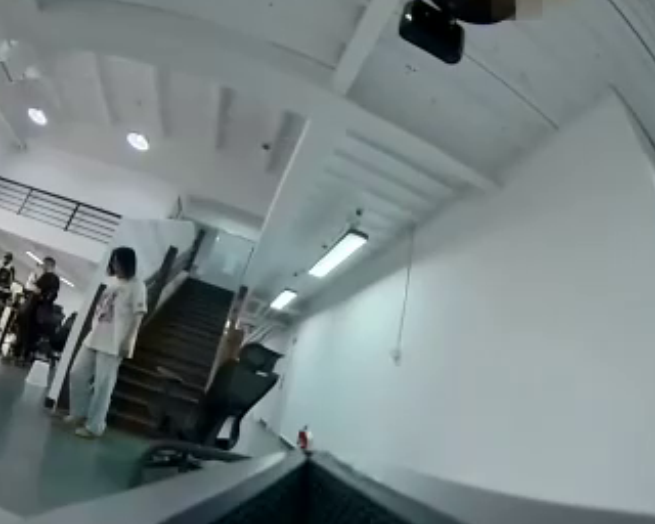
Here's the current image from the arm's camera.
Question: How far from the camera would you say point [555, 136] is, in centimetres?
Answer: Roughly 162 centimetres from the viewpoint.

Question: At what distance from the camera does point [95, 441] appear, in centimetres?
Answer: It's about 173 centimetres away.

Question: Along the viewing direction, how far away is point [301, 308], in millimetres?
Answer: It's about 5441 millimetres away.

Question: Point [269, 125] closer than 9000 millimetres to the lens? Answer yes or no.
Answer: Yes

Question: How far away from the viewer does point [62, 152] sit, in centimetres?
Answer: The depth is 547 centimetres.

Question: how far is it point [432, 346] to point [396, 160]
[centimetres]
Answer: About 140 centimetres.

